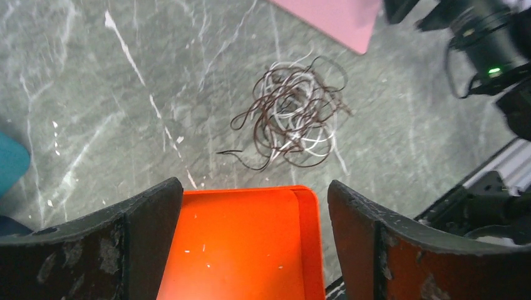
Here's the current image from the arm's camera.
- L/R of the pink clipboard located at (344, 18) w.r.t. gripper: right
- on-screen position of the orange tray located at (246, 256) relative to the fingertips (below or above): below
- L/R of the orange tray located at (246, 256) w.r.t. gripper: left
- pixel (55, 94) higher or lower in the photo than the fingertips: higher
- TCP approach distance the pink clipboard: 35.8 cm
